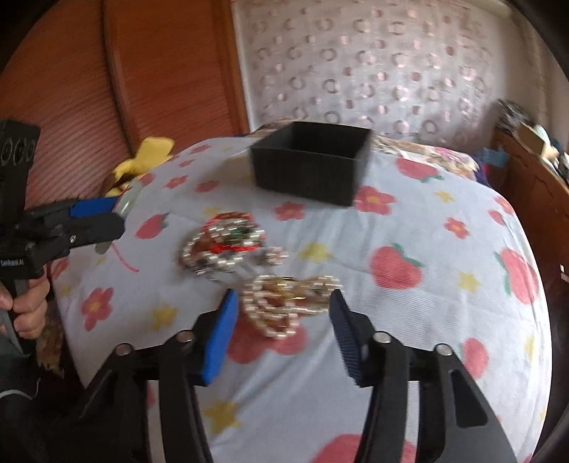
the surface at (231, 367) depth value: 4.9 inches.
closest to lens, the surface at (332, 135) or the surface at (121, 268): The surface at (121, 268).
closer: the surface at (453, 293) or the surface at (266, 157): The surface at (453, 293).
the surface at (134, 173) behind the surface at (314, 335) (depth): 18.4 inches.
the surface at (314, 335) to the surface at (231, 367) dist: 2.3 inches.
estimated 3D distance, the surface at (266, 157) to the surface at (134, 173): 24.8 inches.
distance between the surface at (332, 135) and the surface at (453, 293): 10.3 inches.
